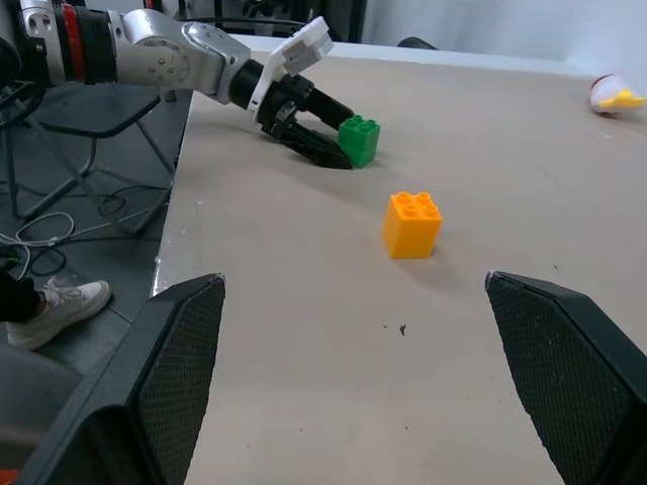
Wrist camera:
depth at the point at (414, 377) = 216 mm.
the point at (49, 289) camera depth = 1041 mm.
the point at (150, 348) camera distance = 64 mm.
camera proximity the point at (153, 324) vs the point at (284, 206) = The point at (153, 324).
z offset the point at (186, 255) from the point at (126, 349) = 212 mm.
